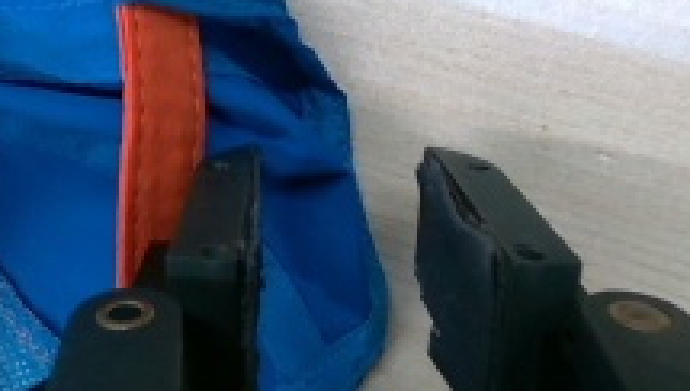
### From the viewpoint of this shot, is the surface at (24, 216) under 50 mm away? Yes or no?
no

### Depth of the surface at (142, 373) from the viewer? Use a full sentence.
Seen from the camera, the surface at (142, 373) lies at a depth of 61 mm.

### From where this photo was taken, how far away is the surface at (36, 267)? Use a full sentence.
In camera coordinates, the surface at (36, 267) has a depth of 119 mm.

### How much farther from the camera is the surface at (595, 270) than the surface at (245, 46)? Use a full sentence.
In this image, the surface at (595, 270) is behind the surface at (245, 46) by roughly 26 mm.

